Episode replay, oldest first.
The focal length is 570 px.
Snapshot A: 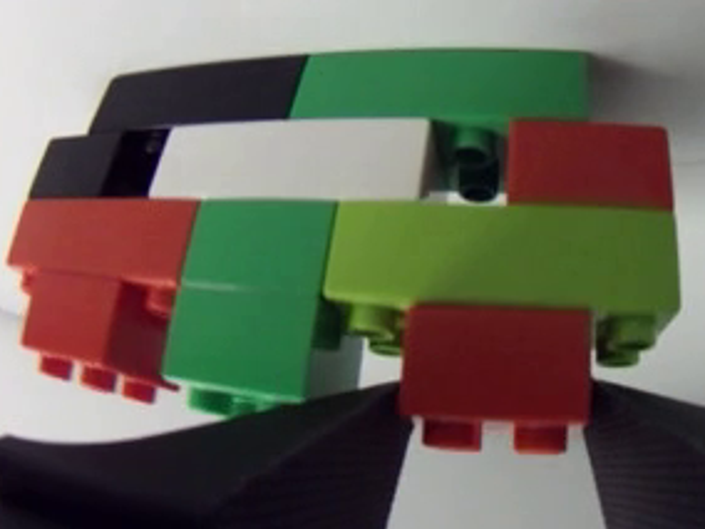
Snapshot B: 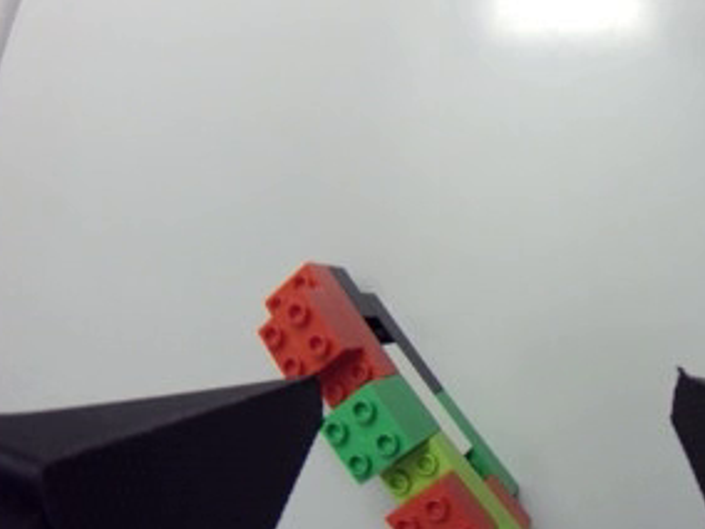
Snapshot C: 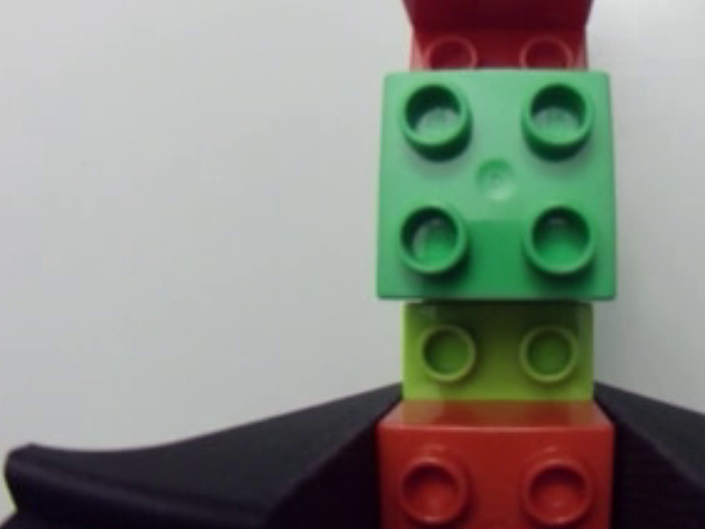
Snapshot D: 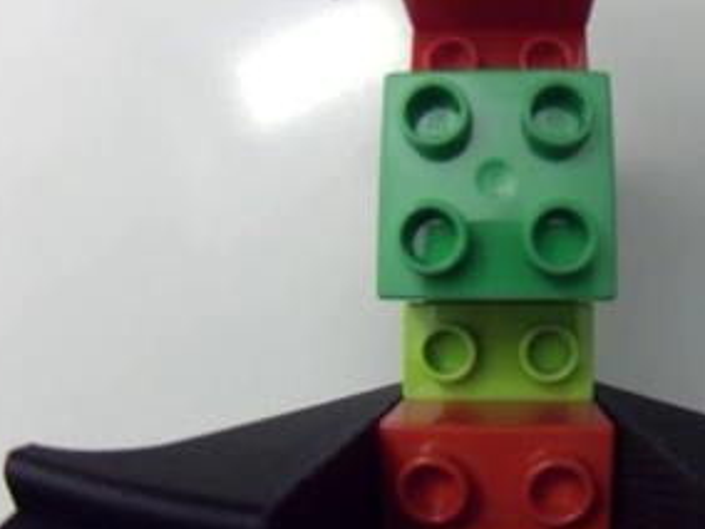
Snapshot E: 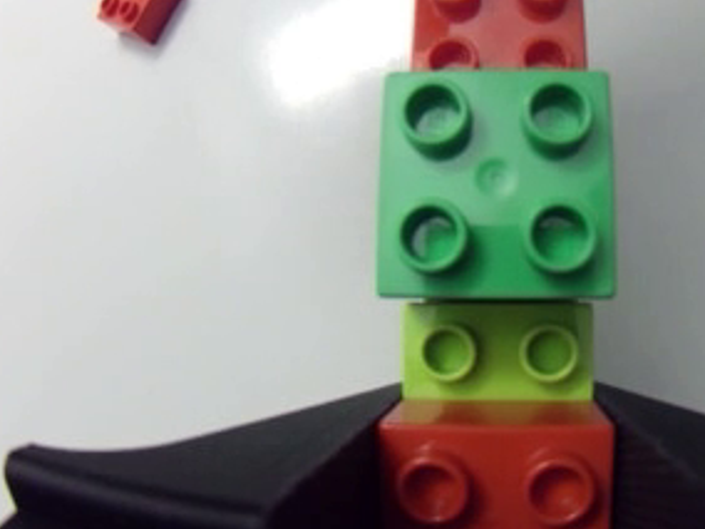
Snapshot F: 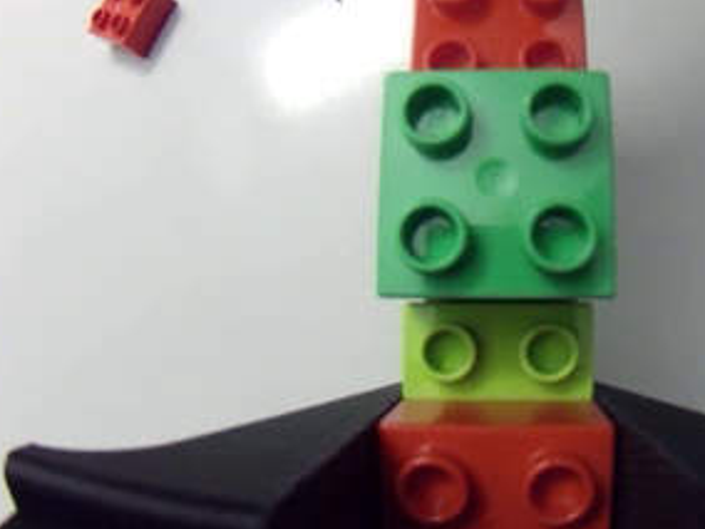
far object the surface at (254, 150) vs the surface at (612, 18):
the surface at (254, 150)
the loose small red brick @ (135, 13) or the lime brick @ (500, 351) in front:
the lime brick
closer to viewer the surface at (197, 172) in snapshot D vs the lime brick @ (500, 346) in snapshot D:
the lime brick @ (500, 346) in snapshot D
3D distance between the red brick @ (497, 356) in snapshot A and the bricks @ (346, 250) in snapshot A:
4.3 cm
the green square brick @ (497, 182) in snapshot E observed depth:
7.5 cm
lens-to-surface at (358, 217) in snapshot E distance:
20.5 cm
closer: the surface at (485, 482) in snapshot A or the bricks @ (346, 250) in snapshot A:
the bricks @ (346, 250) in snapshot A
